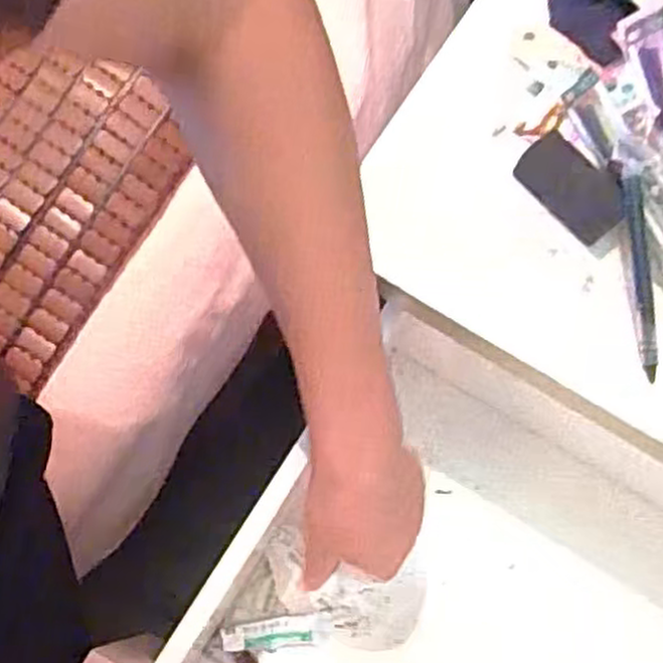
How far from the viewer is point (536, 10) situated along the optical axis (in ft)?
1.695

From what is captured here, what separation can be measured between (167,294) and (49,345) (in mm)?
91

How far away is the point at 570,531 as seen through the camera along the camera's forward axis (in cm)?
59.5

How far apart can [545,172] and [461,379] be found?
0.199 meters

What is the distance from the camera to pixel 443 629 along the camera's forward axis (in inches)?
22.28

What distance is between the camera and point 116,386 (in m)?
0.556

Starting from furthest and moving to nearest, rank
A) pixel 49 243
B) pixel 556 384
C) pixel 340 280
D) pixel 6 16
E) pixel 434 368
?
pixel 434 368 > pixel 49 243 > pixel 556 384 > pixel 340 280 > pixel 6 16

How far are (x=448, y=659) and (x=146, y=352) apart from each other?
0.318 meters

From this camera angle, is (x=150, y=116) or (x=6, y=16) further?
(x=150, y=116)

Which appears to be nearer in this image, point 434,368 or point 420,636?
point 420,636

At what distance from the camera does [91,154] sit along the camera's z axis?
1.809 ft

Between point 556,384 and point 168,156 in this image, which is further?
point 168,156

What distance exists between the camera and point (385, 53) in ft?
2.156

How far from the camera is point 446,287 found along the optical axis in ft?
1.494

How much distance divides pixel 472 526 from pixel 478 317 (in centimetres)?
21.1

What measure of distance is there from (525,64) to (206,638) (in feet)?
1.448

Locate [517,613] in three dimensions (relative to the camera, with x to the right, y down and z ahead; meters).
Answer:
(0.140, 0.212, 0.574)

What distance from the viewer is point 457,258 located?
1.513 feet

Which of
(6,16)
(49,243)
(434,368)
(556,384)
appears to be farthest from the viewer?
(434,368)

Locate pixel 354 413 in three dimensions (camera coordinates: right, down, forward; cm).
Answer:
(1.1, 4.2, 39.4)

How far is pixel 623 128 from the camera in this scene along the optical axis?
0.458m

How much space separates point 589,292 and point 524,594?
0.249m

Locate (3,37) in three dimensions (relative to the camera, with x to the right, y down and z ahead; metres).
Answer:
(-0.103, -0.091, 0.246)
